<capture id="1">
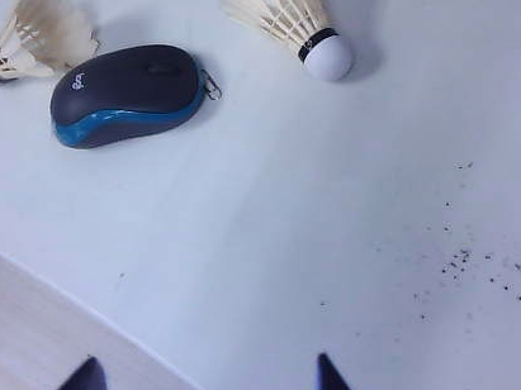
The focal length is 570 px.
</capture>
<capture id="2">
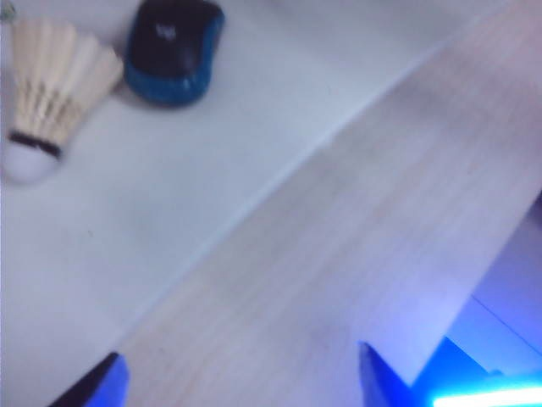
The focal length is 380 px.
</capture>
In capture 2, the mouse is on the left.
